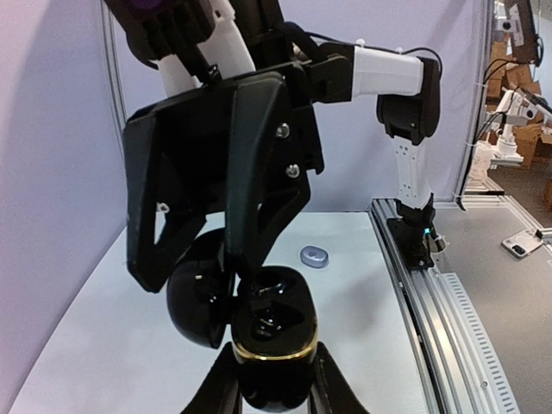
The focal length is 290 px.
Operator: Depth estimate for the spot at pixel (501, 79), please. [m]
Robot: Roughly 2.739 metres.
Operator: Of the spot at pixel (324, 27) and the spot at pixel (118, 318), which lies nearer to the camera?
Robot: The spot at pixel (118, 318) is closer.
Operator: hey which is further back, the spot at pixel (492, 250) or the spot at pixel (310, 141)
Robot: That's the spot at pixel (492, 250).
Operator: I'd like to know which is nearer the camera: the spot at pixel (251, 228) or the spot at pixel (53, 15).
Robot: That would be the spot at pixel (251, 228).
Operator: how far between the spot at pixel (310, 141) and the spot at pixel (53, 15)
[m]
Robot: approx 0.679 metres
Operator: How much is the distance from the spot at pixel (324, 27) to the spot at pixel (492, 250) in m?
Robot: ~0.714 metres
